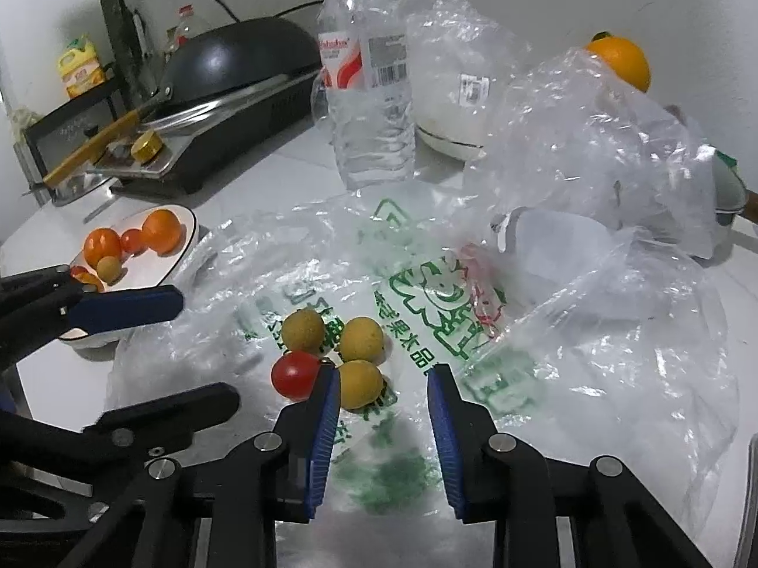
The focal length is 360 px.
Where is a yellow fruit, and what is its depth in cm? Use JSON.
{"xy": [363, 341], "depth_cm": 19.0}
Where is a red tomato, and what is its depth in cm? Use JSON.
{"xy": [295, 370], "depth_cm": 17.7}
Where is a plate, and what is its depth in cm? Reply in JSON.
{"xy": [146, 270], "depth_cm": 28.5}
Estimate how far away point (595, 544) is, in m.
0.048
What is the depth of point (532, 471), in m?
0.067
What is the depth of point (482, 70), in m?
0.301
